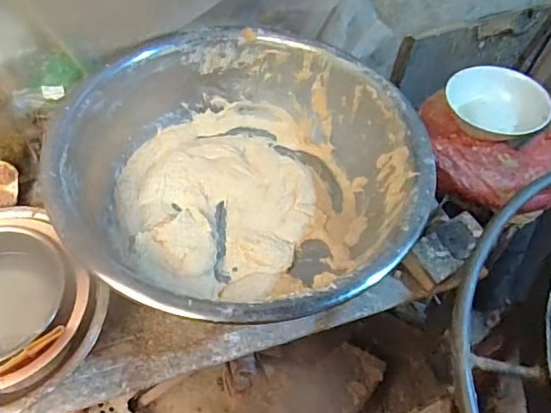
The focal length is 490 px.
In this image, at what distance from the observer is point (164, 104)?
3.170 feet

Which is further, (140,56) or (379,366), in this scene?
(379,366)

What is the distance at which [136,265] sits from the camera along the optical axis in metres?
0.800

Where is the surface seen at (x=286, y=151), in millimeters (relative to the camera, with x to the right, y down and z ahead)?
(19, -112, 998)

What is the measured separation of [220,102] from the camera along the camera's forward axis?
3.340 ft

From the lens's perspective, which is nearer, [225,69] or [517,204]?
[517,204]

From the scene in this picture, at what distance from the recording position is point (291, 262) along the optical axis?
32.83 inches

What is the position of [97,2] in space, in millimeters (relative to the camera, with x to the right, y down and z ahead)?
(-328, -375, 872)

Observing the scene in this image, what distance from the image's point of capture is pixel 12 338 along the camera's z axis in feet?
2.426

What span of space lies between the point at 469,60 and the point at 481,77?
11.89 inches

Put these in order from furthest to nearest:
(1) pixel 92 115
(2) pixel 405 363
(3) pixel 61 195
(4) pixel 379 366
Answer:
(2) pixel 405 363, (4) pixel 379 366, (1) pixel 92 115, (3) pixel 61 195

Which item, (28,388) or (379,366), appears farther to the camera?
(379,366)

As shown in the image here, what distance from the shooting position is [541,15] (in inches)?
50.30

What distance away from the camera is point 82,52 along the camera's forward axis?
0.872m

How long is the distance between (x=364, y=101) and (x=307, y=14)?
219 millimetres

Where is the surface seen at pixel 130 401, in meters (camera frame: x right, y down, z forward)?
(-0.379, 0.510, 1.236)

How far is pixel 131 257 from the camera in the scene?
807 millimetres

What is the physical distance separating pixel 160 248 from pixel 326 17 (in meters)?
0.554

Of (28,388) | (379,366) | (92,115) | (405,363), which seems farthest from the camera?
(405,363)

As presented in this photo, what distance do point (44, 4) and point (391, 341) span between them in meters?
1.201

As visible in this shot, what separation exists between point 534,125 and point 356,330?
0.744m

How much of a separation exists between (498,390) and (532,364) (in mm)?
151

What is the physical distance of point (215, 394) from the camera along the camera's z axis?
133.2cm
